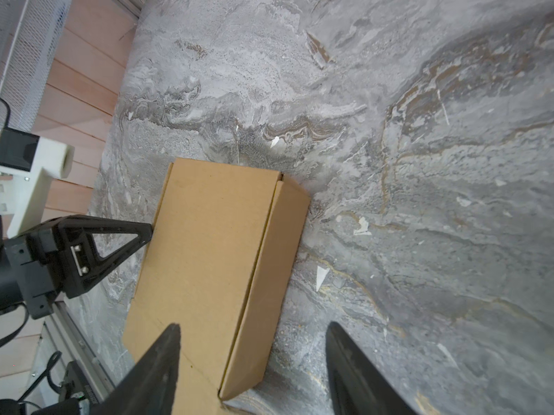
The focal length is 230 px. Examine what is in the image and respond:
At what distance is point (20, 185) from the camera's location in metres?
0.176

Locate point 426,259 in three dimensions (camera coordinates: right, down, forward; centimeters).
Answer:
(9.5, 3.2, 16.3)

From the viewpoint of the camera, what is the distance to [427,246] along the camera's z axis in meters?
0.164

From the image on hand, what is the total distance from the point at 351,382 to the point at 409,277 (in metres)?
0.112

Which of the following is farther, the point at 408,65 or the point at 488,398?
the point at 408,65

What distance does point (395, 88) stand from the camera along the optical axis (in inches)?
7.56

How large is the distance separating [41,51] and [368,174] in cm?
58.3

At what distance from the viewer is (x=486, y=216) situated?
15.3 centimetres

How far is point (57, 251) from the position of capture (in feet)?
0.600

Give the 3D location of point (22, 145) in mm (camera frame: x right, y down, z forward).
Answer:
(-219, -50, 175)

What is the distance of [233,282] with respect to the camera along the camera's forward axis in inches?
6.79

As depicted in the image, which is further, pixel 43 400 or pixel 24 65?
pixel 43 400

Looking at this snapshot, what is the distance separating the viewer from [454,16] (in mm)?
180

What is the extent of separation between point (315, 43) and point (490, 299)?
0.239m

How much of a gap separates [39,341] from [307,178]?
73.3cm

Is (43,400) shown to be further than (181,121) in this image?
Yes

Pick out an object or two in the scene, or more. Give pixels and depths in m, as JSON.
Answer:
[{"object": "lid", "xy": [212, 251], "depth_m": 0.189}]

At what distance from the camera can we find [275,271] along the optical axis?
184mm
